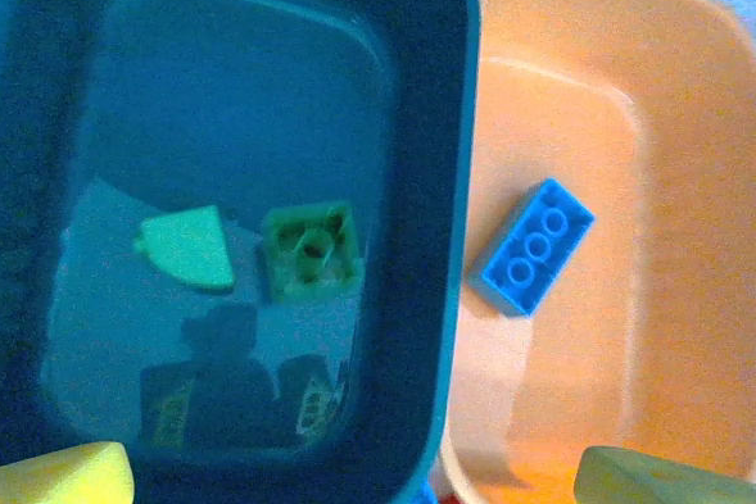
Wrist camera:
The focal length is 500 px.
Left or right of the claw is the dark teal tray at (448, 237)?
right
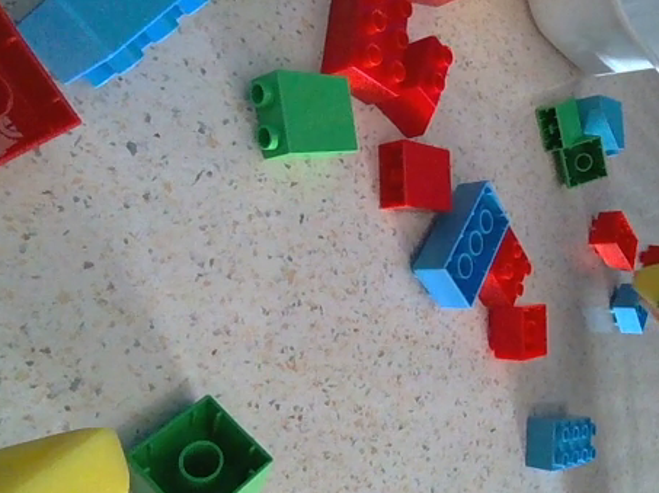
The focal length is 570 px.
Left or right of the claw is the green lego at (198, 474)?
left
